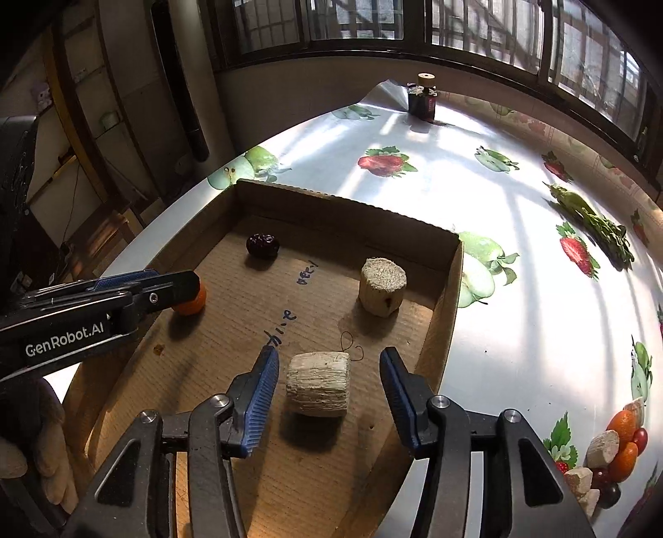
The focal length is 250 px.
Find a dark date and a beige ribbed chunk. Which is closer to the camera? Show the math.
Dark date: pixel (262, 245), depth: about 19.0 cm
Beige ribbed chunk: pixel (318, 389), depth: about 11.4 cm
Depths: 11.4 < 19.0
Answer: beige ribbed chunk
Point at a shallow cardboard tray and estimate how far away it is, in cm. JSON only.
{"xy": [448, 290], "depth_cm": 15.1}
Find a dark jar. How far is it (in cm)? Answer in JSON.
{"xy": [423, 99], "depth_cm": 36.6}
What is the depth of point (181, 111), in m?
1.164
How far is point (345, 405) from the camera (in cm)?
11.5
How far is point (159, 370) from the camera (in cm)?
14.9
